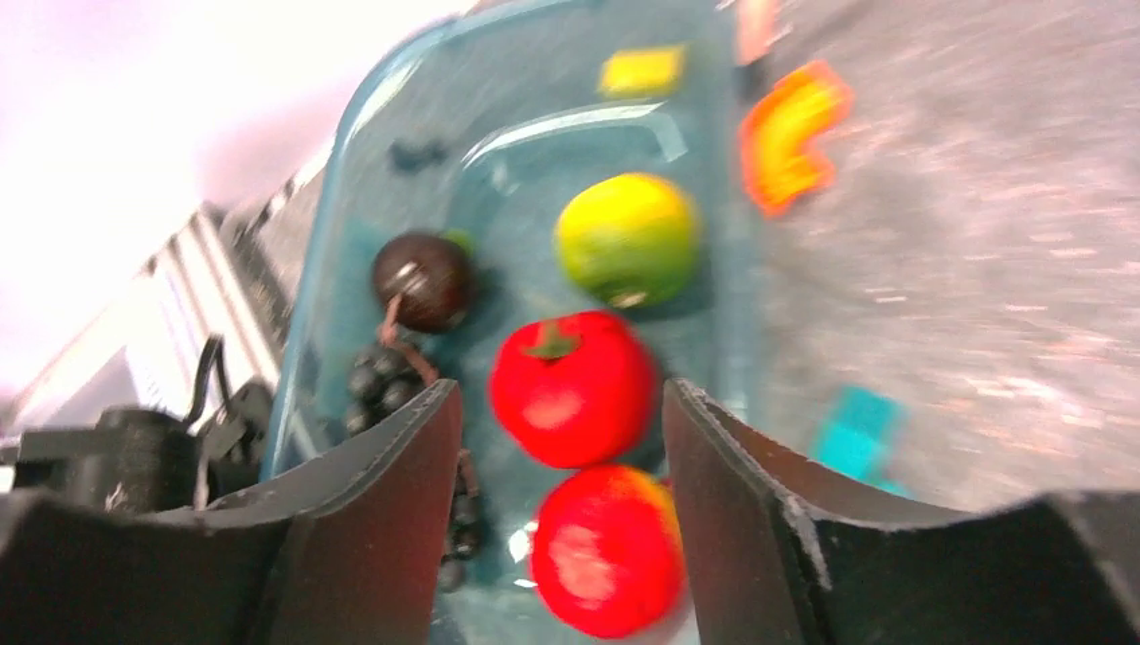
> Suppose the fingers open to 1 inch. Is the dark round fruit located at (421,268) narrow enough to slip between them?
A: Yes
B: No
B: No
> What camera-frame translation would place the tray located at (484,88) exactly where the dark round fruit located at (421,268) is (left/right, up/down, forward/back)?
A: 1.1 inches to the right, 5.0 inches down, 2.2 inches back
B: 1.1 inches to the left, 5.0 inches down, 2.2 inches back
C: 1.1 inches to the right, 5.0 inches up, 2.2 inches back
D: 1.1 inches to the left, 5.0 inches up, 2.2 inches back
B: 1.1 inches to the left, 5.0 inches down, 2.2 inches back
